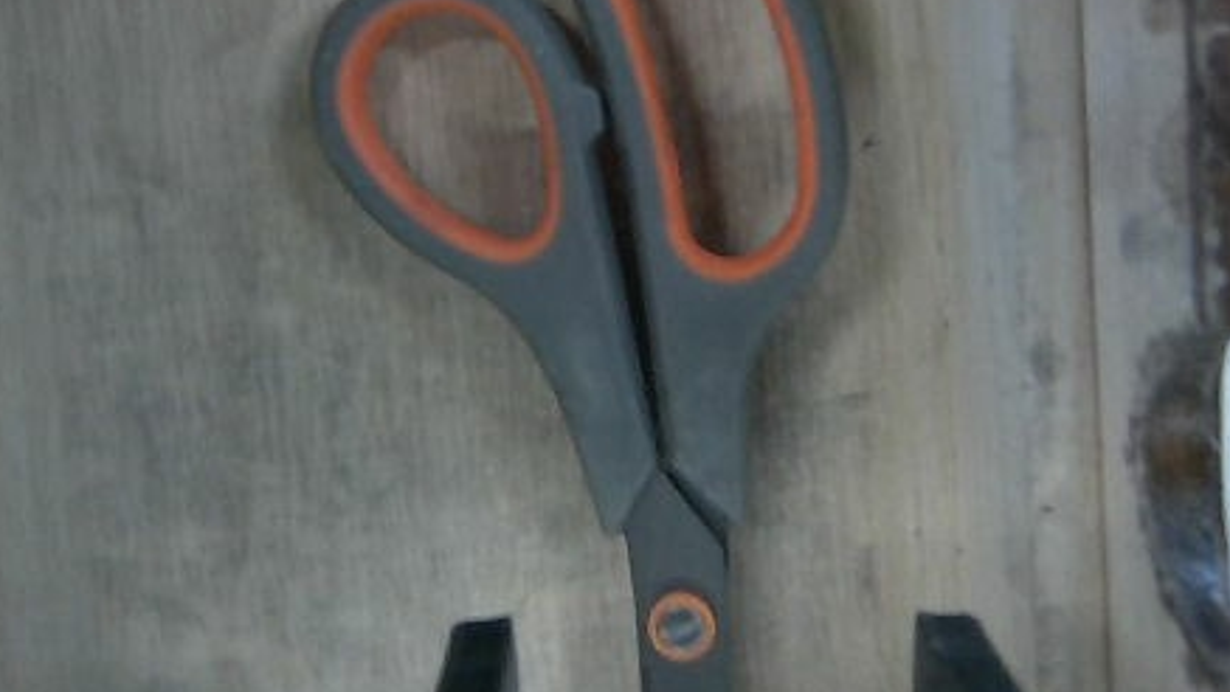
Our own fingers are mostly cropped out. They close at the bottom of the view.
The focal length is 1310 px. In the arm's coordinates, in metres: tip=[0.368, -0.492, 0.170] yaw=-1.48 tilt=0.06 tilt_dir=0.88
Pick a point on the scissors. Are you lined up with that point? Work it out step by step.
Scissors: pixel (645, 358)
Spot straight below the gripper: (705, 557)
Offset right in the picture ≈ -0.009 m
Offset up in the picture ≈ 0.033 m
Picture right, in the arm's axes = (cos(yaw), sin(yaw)) = (cos(-1.48), sin(-1.48)) = (0.091, -0.996)
Picture up, in the arm's axes = (-sin(yaw), cos(yaw)) = (0.996, 0.091)
Move = offset right × picture right + offset up × picture up = -0.009 × (0.091, -0.996) + 0.033 × (0.996, 0.091) = (0.032, 0.012) m
Goal = tip + move = (0.368, -0.492) + (0.032, 0.012) = (0.400, -0.480) m
Distance to move = √(0.032² + 0.012²) = 0.034 m
Lined up (within 0.02 m)? 0.034 ≥ 0.02, so no
